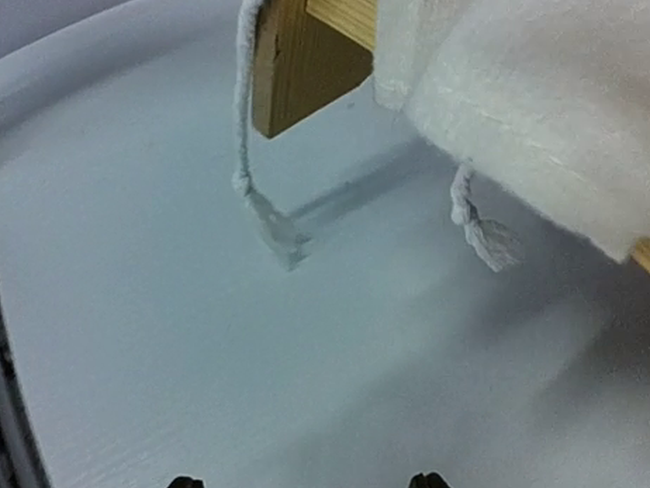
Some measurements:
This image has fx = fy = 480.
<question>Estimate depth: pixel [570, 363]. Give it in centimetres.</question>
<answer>21.5 centimeters</answer>
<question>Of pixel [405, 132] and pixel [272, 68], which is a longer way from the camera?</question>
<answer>pixel [405, 132]</answer>
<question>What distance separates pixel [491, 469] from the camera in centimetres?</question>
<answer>18.9 centimeters</answer>
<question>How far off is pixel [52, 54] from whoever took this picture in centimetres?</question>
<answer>39.2 centimeters</answer>
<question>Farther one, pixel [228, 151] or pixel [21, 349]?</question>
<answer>pixel [228, 151]</answer>
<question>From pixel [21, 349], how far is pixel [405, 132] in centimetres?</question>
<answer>26.6 centimeters</answer>
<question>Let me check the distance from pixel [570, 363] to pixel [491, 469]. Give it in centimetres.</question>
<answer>6.8 centimeters</answer>
